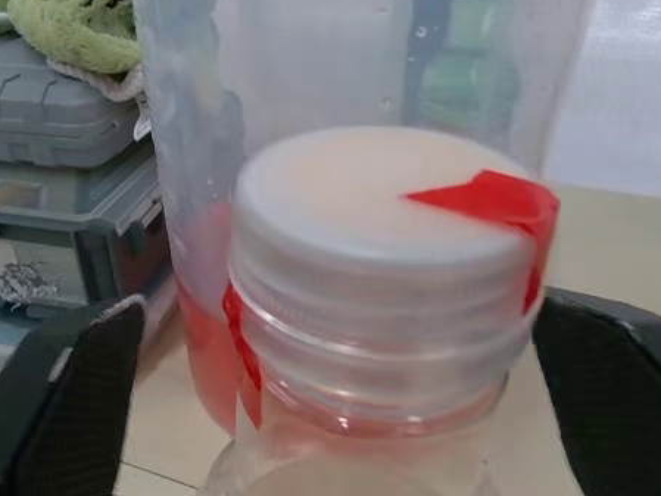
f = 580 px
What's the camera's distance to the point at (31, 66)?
303 mm.
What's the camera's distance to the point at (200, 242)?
217 mm.
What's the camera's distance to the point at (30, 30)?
288 mm.
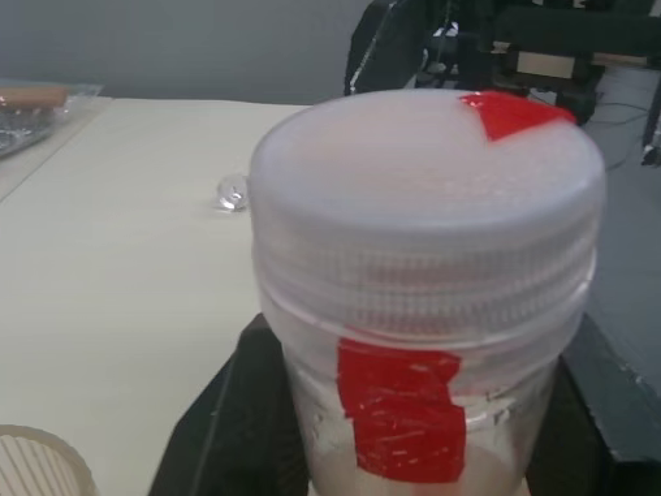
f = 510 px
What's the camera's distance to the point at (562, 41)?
164 mm.
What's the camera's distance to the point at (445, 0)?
174 mm.
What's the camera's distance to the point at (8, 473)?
146 mm.
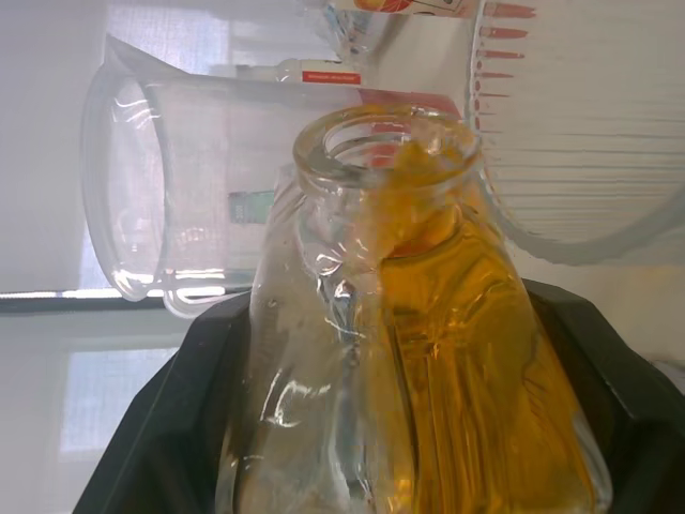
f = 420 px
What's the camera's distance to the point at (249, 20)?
796 mm.
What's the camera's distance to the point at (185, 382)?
64 mm.
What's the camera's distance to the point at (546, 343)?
71 mm.
